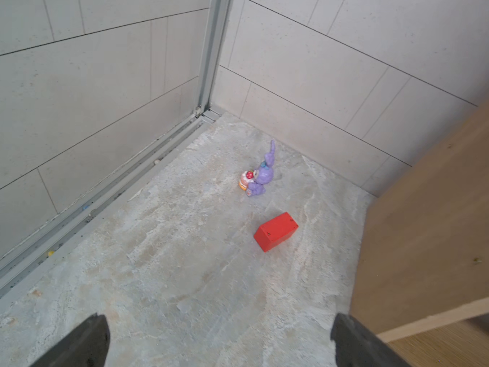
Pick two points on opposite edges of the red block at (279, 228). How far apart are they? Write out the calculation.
Actual span ≈ 6.0 cm
Edge pixels: (257, 242), (293, 220)
Apparent span = sqrt((293 - 257)^2 + (242 - 220)^2) = 42 px
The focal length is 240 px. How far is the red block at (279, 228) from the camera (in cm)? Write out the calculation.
Depth = focal length * actual span / apparent span = 240 * 6.0 / 42 = 34.3 cm
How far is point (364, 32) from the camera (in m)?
0.379
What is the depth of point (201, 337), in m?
0.260
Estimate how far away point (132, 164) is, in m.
0.430
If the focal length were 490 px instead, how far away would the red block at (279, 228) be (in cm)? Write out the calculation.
Depth = focal length * actual span / apparent span = 490 * 6.0 / 42 = 70.0 cm
